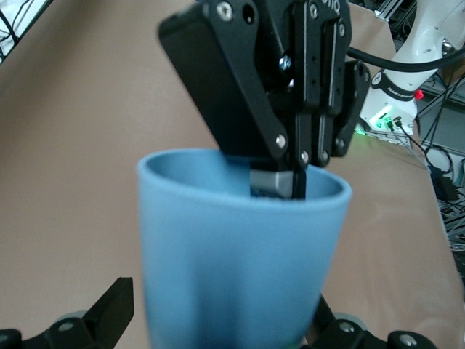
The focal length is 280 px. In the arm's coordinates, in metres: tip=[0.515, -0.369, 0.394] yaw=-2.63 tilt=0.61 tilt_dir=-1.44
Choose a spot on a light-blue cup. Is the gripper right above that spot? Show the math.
Light-blue cup: pixel (236, 263)
Going straight down, the gripper lands at: (217, 284)
Offset right in the picture ≈ -0.006 m (measured parallel to the ground, though from here the point appears right of the landing spot)
Offset up in the picture ≈ -0.001 m
Picture right, in the arm's axes = (cos(yaw), sin(yaw)) = (cos(-2.63), sin(-2.63)) = (-0.872, -0.490)
Picture up, in the arm's axes = (-sin(yaw), cos(yaw)) = (0.490, -0.872)
Move = offset right × picture right + offset up × picture up = -0.006 × (-0.872, -0.490) + (-0.001) × (0.490, -0.872) = (0.005, 0.004) m
Goal = tip + move = (0.515, -0.369) + (0.005, 0.004) = (0.520, -0.365) m
Distance to move = √(0.005² + 0.004²) = 0.006 m
Lined up (within 0.02 m)? 0.006 < 0.02, so yes
